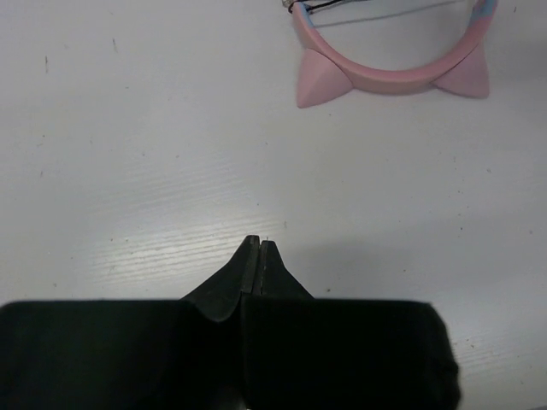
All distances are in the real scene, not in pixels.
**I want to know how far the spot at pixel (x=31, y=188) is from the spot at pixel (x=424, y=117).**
35.0 centimeters

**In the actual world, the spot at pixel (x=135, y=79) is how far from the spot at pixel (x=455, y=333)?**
35.1 centimeters

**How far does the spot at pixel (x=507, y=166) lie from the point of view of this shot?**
29.1 centimeters

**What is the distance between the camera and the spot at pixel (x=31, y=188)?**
28.7 centimeters

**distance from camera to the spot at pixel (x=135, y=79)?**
30.2 centimeters

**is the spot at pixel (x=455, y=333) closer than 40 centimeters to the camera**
yep

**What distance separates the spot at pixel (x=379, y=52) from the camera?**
30.6 centimeters

